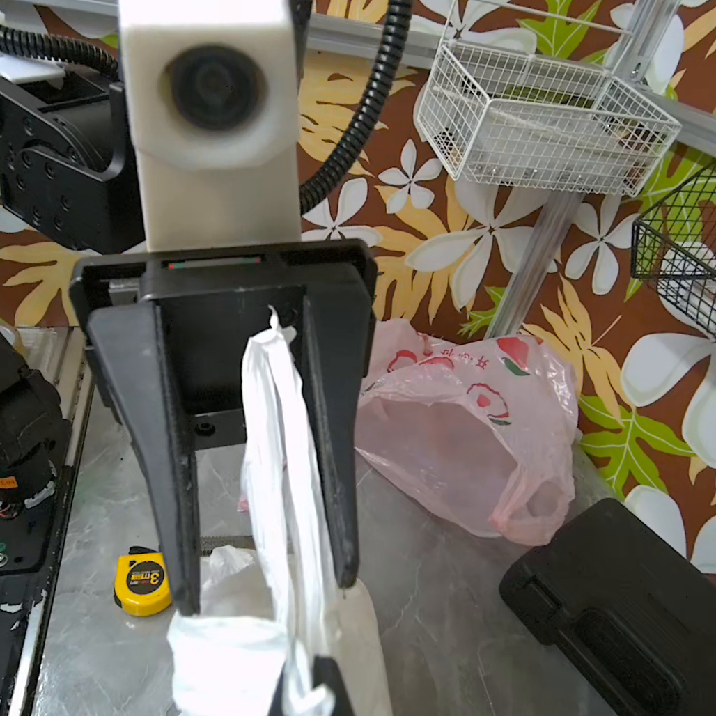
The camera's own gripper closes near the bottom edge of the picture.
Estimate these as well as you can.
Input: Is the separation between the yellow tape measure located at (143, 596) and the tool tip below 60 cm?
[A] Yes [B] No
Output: [A] Yes
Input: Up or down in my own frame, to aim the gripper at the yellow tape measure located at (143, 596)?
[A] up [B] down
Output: [B] down
